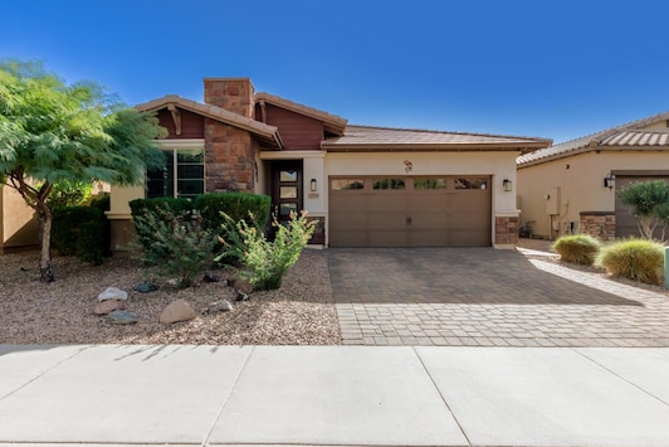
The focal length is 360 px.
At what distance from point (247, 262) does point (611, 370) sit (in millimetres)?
4827

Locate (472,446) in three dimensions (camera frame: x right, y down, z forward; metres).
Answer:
(0.94, 1.53, 2.59)

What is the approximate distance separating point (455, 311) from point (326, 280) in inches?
109

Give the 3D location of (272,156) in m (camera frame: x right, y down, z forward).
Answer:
(-2.08, -2.20, 11.88)

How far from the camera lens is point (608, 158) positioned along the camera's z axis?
45.6 feet

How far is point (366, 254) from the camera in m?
11.0

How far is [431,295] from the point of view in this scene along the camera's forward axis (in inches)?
262

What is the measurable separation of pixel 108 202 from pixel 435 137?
10.6 meters

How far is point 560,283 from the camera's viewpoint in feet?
25.4

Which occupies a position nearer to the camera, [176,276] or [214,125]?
[176,276]

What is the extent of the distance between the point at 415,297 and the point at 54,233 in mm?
8611

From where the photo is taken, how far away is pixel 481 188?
12692 mm

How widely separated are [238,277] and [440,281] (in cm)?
415

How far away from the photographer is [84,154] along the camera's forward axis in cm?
617

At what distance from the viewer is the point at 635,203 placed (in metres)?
10.4

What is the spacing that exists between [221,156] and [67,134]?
382cm

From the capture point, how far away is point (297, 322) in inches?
196

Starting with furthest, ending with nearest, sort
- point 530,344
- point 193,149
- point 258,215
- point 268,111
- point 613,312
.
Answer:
point 268,111 > point 193,149 > point 258,215 > point 613,312 > point 530,344

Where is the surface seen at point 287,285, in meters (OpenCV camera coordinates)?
(-0.90, 1.16, 6.82)

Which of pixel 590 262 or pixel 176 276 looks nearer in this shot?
pixel 176 276

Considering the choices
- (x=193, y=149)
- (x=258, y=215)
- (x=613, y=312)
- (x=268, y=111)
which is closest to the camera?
(x=613, y=312)

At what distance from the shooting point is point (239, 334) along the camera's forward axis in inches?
179

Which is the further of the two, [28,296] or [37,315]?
[28,296]
